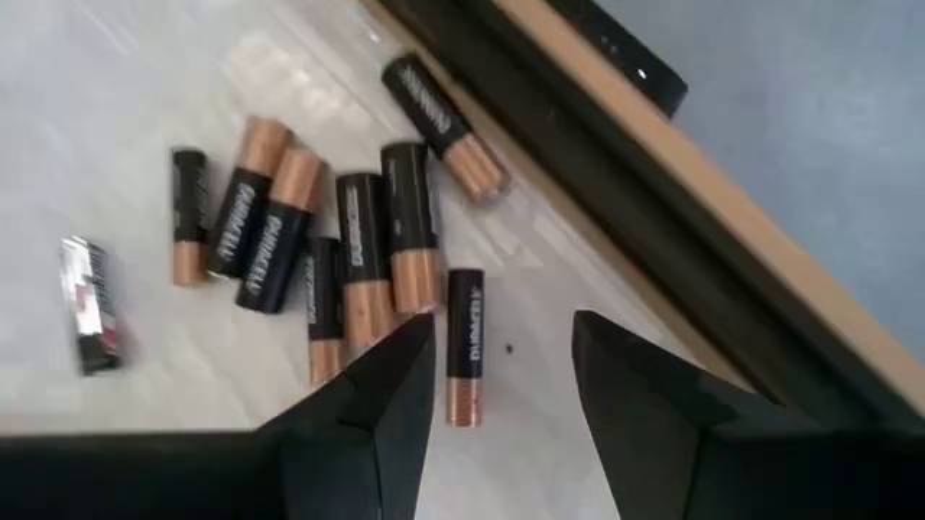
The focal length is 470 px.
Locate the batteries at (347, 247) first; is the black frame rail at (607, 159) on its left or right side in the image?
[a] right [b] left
a
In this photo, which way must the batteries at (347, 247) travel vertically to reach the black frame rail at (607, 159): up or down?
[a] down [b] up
b
